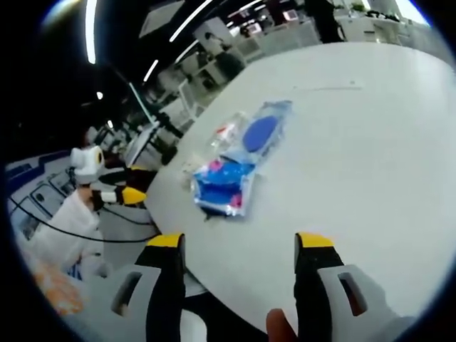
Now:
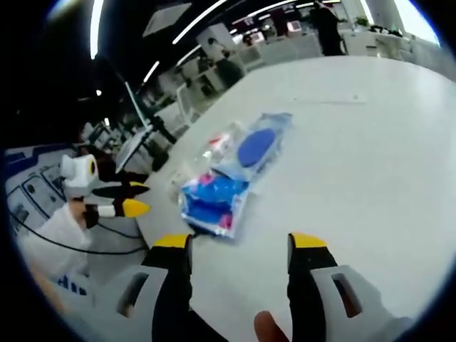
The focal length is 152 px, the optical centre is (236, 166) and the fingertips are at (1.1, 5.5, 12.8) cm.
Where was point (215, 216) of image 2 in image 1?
[226, 197]
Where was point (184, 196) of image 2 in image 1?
[197, 182]
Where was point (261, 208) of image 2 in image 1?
[267, 189]
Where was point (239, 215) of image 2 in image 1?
[248, 194]
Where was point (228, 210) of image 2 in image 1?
[237, 190]
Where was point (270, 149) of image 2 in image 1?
[273, 135]
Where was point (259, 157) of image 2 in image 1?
[263, 142]
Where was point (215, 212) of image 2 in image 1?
[226, 193]
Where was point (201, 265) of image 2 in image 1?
[214, 244]
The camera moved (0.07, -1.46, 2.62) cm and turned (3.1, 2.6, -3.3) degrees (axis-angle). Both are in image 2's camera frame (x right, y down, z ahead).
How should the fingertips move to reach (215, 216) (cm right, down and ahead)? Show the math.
Same point in image 1: (226, 197)
Lens distortion: too large to triangulate
Depth: about 25.5 cm
Right of the camera: about -3.7 cm
Down from the camera: about 8.7 cm
Offset = (right, down, depth) - fingertips = (-3.7, 8.7, 25.5) - (1.1, 5.5, 12.8) = (-4.8, 3.2, 12.7) cm
If I closed now, would that point be between the fingertips? no
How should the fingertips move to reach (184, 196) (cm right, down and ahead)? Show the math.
Same point in image 1: (197, 182)
Lens distortion: small
Corrected for the turn = (197, 182) rotated by (-3.1, -2.6, 3.3) degrees = (188, 188)
Shift in y = 188 - 196 = -8 px, too small to triangulate
Depth: about 29.7 cm
Right of the camera: about -10.7 cm
Down from the camera: about 6.1 cm
Offset = (right, down, depth) - fingertips = (-10.7, 6.1, 29.7) - (1.1, 5.5, 12.8) = (-11.8, 0.6, 16.9) cm
If I closed now, would that point be between the fingertips? no
